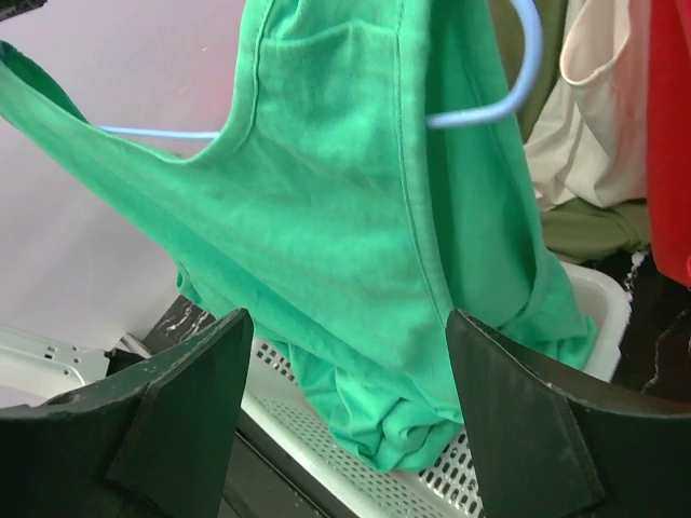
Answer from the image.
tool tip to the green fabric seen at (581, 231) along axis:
238 mm
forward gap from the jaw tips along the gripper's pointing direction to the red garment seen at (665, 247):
149 mm
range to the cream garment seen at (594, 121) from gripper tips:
297 mm
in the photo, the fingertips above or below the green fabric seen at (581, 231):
below
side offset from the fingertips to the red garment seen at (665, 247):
right 262 mm
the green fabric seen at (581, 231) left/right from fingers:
right 254 mm
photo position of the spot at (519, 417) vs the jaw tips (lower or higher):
lower
